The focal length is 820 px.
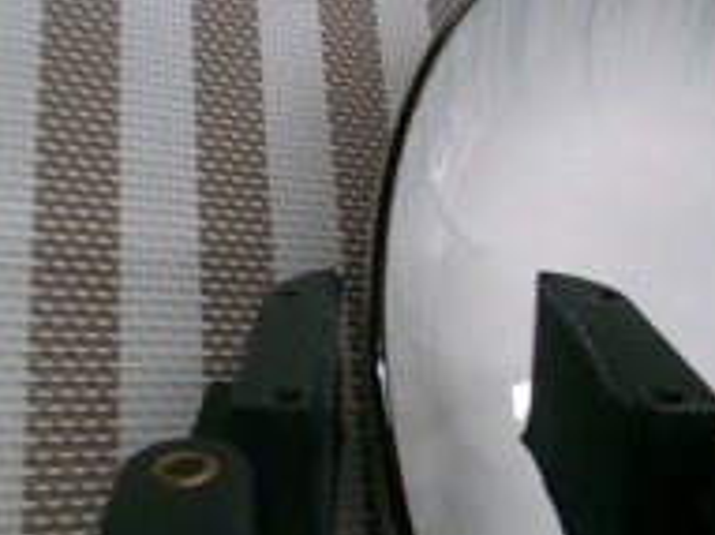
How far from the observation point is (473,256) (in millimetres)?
120

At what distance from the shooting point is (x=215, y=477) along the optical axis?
0.215ft

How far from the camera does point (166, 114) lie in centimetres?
12.5

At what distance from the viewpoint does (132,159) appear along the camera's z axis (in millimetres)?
120

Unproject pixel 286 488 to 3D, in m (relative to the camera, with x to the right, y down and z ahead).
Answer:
(-0.006, 0.019, 0.071)

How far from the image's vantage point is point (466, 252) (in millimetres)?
119

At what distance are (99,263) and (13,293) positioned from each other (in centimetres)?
1.2

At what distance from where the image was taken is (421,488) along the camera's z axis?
3.88 inches

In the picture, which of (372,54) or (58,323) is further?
(372,54)

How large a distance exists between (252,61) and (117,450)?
0.07 metres

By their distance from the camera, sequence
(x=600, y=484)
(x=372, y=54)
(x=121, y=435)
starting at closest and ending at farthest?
(x=600, y=484) < (x=121, y=435) < (x=372, y=54)

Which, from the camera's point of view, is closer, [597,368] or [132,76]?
[597,368]

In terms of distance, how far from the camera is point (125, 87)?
0.12 metres

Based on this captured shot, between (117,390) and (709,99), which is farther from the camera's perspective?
(709,99)

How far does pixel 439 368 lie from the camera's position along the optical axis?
4.22 inches

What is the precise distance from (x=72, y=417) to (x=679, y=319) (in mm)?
107

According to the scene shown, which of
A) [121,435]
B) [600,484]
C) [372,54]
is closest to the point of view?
[600,484]

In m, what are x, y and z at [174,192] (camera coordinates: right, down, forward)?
(-0.027, -0.011, 0.121)

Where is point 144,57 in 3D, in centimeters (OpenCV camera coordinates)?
(-3.3, -3.2, 12.6)

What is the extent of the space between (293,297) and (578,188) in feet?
0.23

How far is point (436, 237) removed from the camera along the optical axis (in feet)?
0.38

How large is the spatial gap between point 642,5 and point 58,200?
0.10m

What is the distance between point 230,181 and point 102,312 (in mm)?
28
